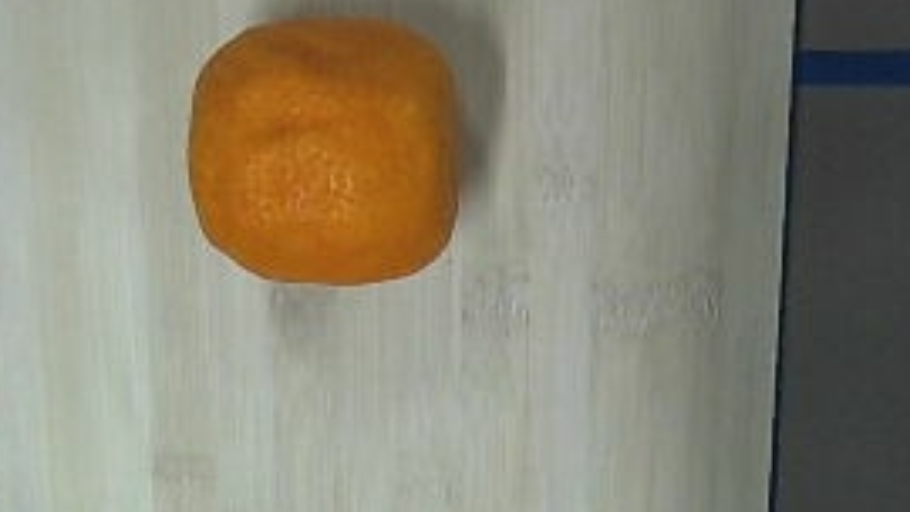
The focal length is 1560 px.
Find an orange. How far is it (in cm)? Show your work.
Position in the image: (321, 119)
Endpoints: (187, 151), (456, 151)
Apparent span = 456 − 187 = 269 px
Actual span ≈ 6.9 cm
Depth = focal length × actual span / apparent span = 1560 × 6.9 / 269 = 40.0 cm
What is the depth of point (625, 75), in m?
0.446
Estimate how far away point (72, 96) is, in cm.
45.6
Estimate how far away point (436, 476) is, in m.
0.479
